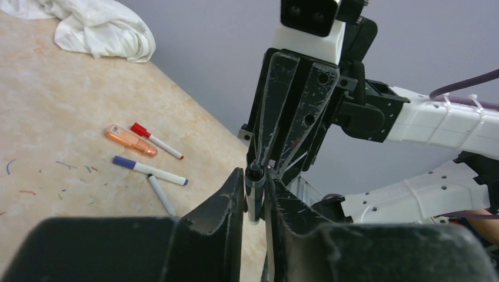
the orange highlighter lateral displacement:
210 millimeters to the left
tool tip to the orange highlighter along axis:
184 millimeters
